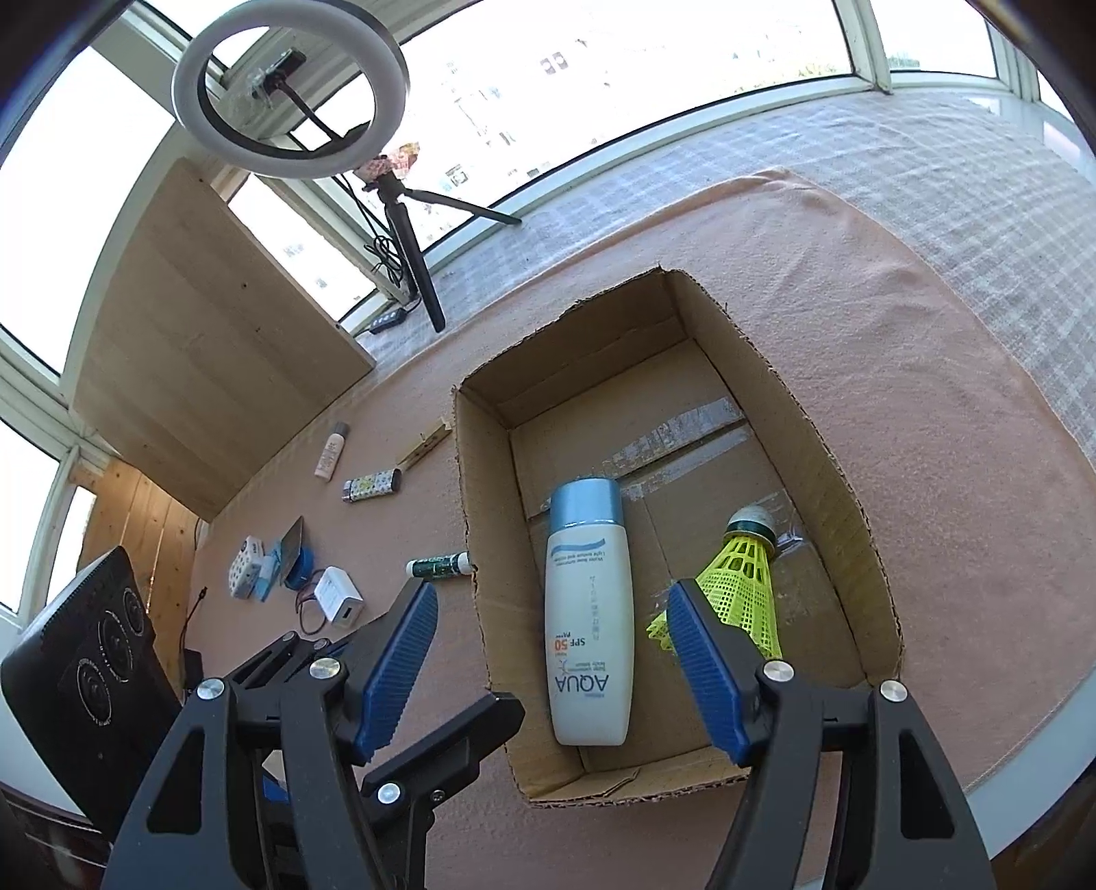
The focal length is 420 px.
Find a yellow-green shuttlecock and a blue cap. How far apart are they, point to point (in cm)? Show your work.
Yellow-green shuttlecock: at (744, 582), depth ≈ 17.0 cm
Blue cap: at (586, 506), depth ≈ 22.7 cm
Gap across the image ≈ 7.4 cm
Depth gap = 22.7 − 17.0 = 5.7 cm
Straight-line distance = √(gap across the image² + depth gap²) = √(7.4² + 5.7²) = 9.3 cm
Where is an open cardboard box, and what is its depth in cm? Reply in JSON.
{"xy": [480, 480], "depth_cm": 25.0}
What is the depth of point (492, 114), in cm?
41.0
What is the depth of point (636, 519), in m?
0.238
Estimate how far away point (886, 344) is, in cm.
20.0
